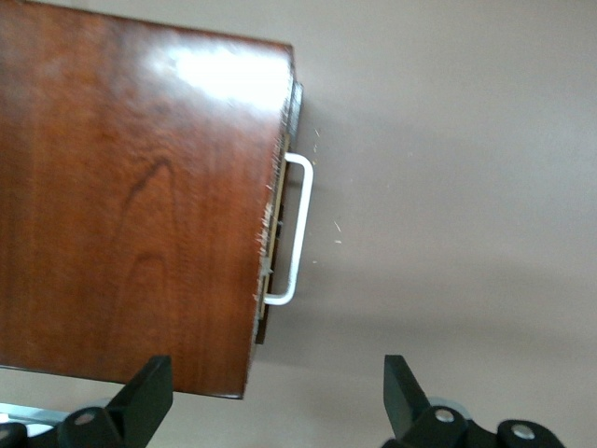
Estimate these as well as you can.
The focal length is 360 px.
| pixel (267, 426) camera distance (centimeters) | 60.7 |
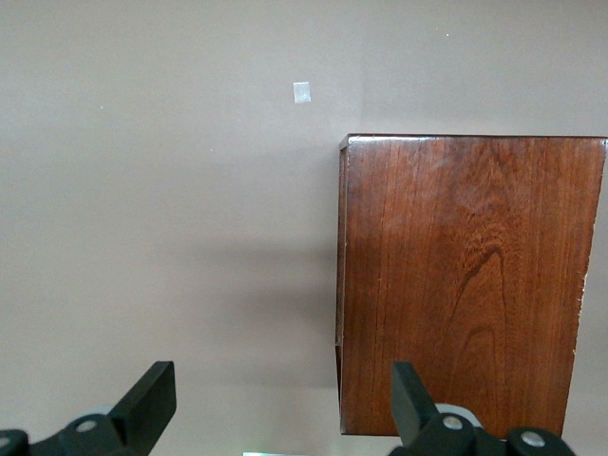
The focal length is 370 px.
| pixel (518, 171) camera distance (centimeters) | 36.8 |
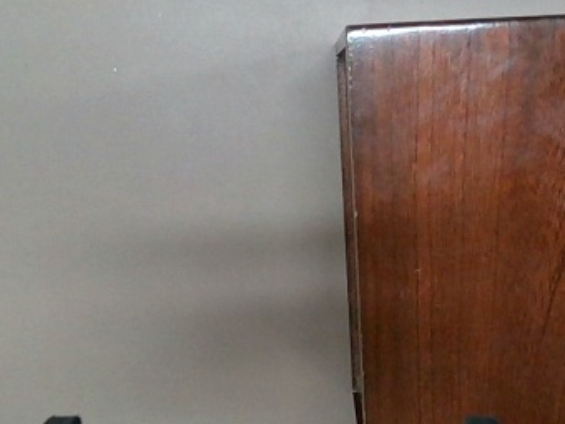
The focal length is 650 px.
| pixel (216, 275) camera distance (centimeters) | 62.4 |
